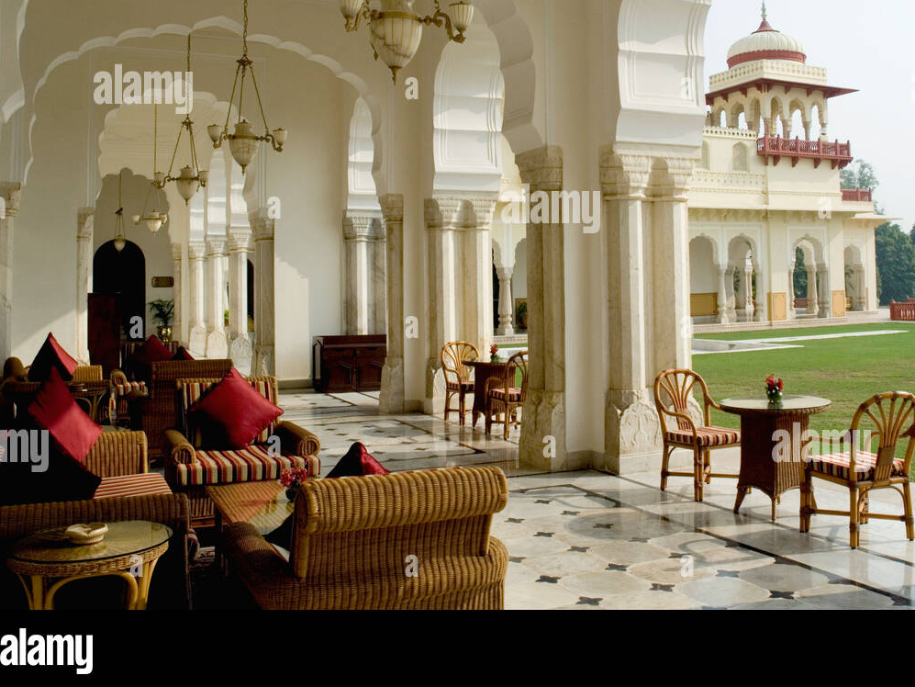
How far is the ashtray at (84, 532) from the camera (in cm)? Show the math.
Edge pixels: (64, 533), (108, 529)
Real size ≈ 16.5 cm
Size in pixels = √((108 - 64)² + (533 - 529)²) = 44 px
Focal length ≈ 870 px
Distance from the camera = focal length × real size / size in pixels = 870 × 16.5 / 44 = 326.2 cm
